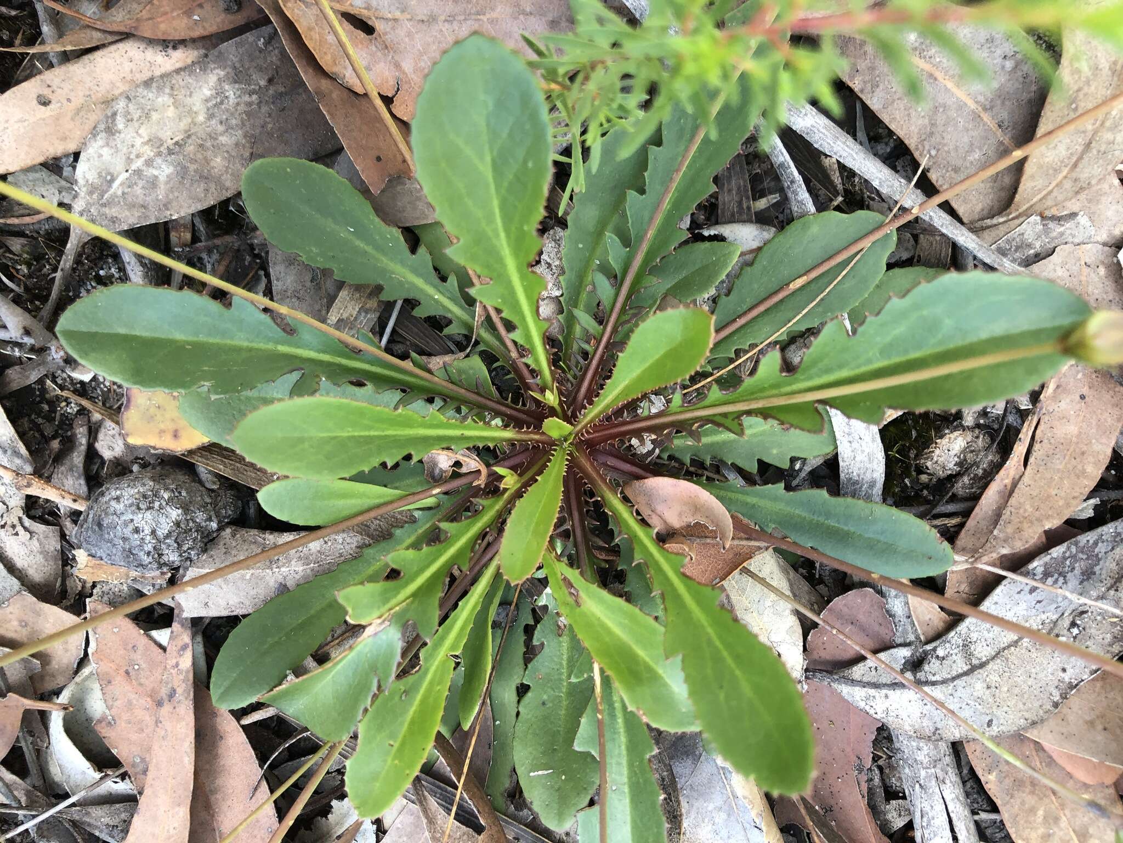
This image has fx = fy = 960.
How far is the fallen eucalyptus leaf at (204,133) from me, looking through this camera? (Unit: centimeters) Roughly 19.7 cm from the viewpoint.
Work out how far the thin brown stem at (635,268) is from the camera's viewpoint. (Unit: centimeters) Close to 18.1 cm.
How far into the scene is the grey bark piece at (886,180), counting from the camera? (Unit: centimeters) Depth: 19.7 cm.
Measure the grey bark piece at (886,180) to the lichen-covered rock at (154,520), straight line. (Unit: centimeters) Estimated: 16.5 cm.
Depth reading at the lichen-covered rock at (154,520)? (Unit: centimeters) Depth: 19.7 cm.
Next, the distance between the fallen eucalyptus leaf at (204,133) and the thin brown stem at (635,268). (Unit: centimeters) Looks like 9.3 cm.
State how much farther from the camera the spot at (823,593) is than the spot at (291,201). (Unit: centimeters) It's 2.9 cm deeper.
